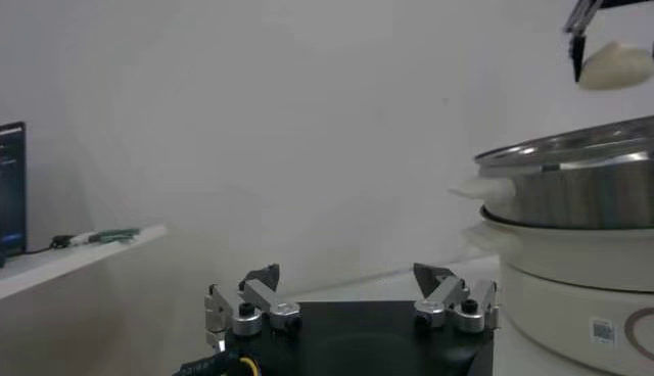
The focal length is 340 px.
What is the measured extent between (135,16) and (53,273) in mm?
543

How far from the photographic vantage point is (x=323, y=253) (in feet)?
2.32

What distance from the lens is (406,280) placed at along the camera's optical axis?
0.65 meters

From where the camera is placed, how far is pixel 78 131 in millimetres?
709

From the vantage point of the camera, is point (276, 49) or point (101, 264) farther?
point (101, 264)

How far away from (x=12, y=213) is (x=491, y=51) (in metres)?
0.95

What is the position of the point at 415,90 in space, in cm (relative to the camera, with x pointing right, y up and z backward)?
(16.8, 19.8, -66.0)

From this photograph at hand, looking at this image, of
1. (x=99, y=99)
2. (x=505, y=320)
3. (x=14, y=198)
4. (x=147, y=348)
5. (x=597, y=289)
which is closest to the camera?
(x=597, y=289)

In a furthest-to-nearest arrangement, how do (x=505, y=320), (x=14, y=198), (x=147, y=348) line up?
(x=147, y=348)
(x=14, y=198)
(x=505, y=320)

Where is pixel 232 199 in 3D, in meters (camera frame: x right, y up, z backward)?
(-0.206, -0.018, -0.706)

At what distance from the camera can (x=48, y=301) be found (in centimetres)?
75.9

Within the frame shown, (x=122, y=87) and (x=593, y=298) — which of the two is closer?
(x=593, y=298)

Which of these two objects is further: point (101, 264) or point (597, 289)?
point (101, 264)

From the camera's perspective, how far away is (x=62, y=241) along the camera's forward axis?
0.57 metres

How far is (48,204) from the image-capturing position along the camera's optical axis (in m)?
0.73

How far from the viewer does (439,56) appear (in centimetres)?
65.0

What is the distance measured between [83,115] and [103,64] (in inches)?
4.59

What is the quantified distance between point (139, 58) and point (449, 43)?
2.050ft

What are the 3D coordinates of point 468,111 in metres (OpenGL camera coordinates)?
(0.272, 0.156, -0.658)

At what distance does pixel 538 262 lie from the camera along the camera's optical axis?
1.118 ft

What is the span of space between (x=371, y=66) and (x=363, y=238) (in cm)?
34.5

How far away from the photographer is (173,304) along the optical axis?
74.2 cm

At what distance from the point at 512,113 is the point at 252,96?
516 millimetres
